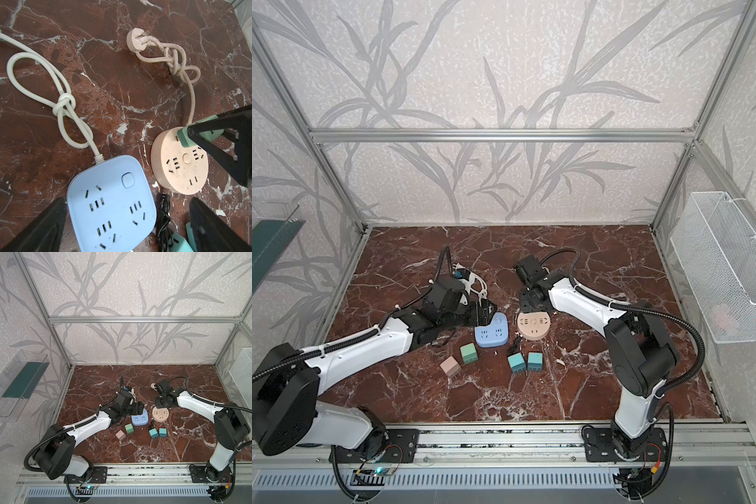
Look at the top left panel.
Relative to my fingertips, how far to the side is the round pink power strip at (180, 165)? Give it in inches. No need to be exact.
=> right by 3
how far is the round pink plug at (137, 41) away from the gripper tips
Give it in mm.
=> 244
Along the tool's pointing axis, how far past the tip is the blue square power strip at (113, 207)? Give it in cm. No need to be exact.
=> 5
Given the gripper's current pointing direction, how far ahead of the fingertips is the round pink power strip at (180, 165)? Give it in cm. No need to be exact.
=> 11
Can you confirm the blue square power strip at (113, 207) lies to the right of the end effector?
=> No
